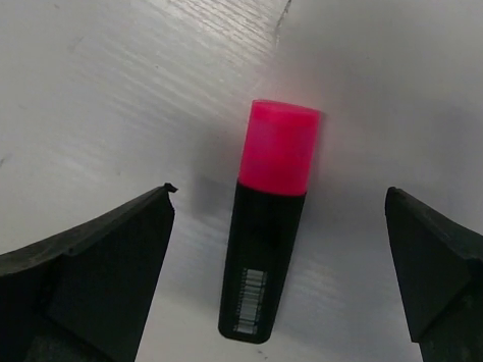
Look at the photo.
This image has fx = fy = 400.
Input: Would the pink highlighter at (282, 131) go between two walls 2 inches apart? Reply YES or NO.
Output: YES
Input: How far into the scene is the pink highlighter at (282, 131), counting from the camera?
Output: 14.6 centimetres
